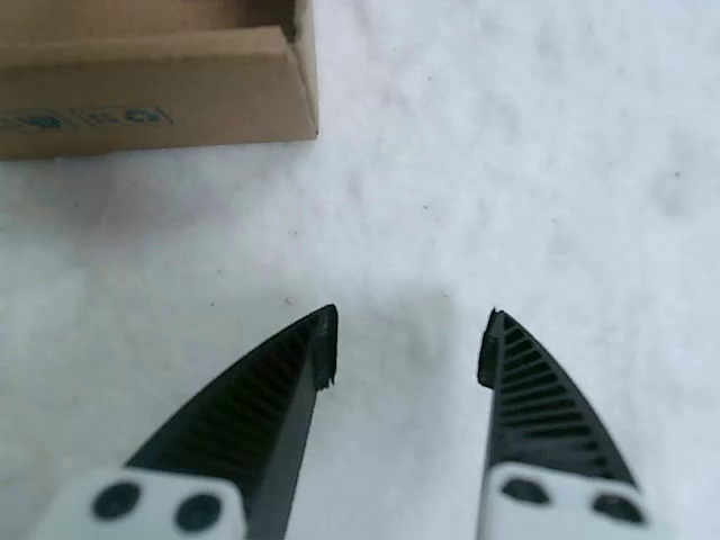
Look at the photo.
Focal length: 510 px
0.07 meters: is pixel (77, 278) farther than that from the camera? yes
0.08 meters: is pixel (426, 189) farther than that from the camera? yes
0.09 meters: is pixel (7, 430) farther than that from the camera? yes
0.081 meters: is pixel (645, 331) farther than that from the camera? yes
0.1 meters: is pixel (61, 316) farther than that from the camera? yes
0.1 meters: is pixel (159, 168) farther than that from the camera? yes
